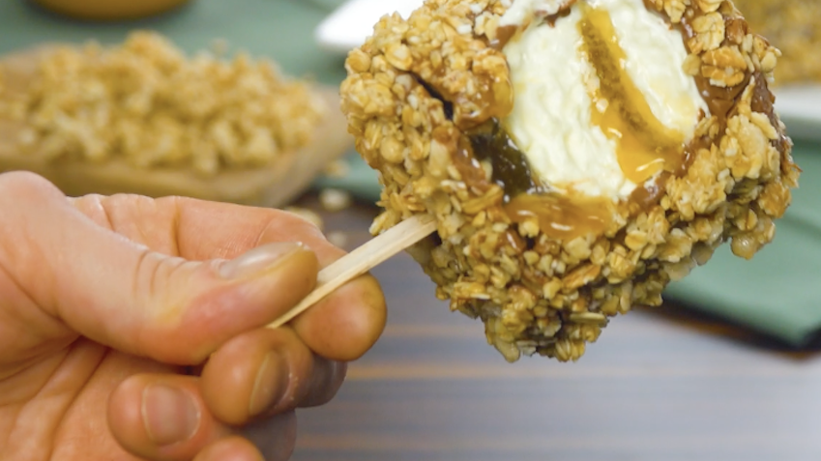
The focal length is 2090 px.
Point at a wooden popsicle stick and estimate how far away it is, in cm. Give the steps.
Pixel: (362, 262)
Endpoints: (267, 326), (429, 217)
Span in pixels = √((429 - 267)² + (326 - 217)²) = 195 px
Real span ≈ 4.4 cm
Distance = focal length × real span / span in pixels = 2090 × 4.4 / 195 = 47.2 cm
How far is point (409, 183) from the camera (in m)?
0.464
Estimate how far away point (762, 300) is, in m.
0.635
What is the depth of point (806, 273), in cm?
65.9
